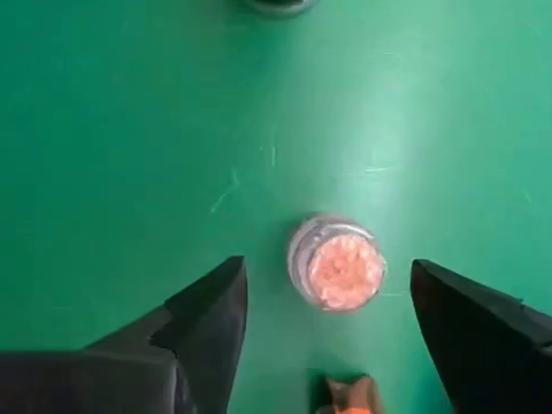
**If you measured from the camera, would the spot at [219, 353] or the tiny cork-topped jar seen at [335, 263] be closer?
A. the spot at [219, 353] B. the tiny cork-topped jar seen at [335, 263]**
A. the spot at [219, 353]

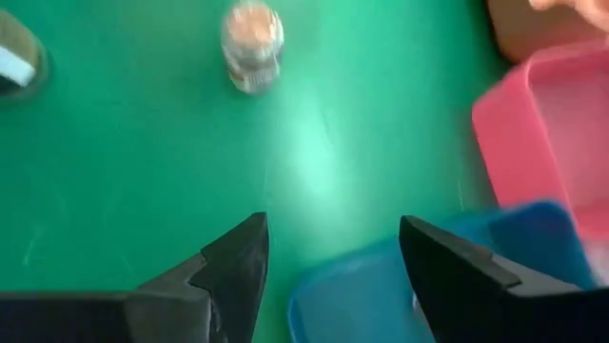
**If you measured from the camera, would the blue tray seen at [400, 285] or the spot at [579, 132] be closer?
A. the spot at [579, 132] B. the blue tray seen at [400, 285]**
B. the blue tray seen at [400, 285]

